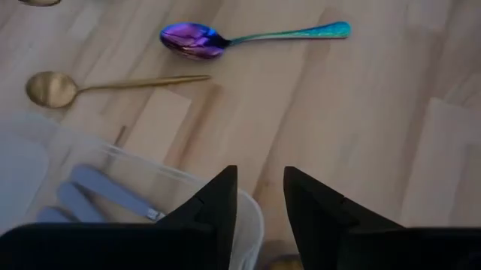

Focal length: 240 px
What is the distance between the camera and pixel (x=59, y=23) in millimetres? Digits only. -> 267
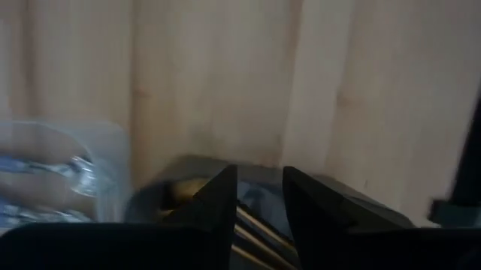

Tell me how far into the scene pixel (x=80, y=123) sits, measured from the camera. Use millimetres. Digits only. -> 206
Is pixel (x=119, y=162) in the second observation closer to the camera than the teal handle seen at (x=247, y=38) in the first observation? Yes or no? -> yes
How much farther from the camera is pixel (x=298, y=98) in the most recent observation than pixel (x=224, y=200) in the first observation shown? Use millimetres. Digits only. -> 153
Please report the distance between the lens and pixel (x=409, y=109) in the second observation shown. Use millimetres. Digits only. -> 242
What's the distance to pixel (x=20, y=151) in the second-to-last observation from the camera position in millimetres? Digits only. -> 237
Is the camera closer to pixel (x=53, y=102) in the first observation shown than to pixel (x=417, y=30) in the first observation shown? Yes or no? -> yes
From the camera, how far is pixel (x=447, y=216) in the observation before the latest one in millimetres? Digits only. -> 236
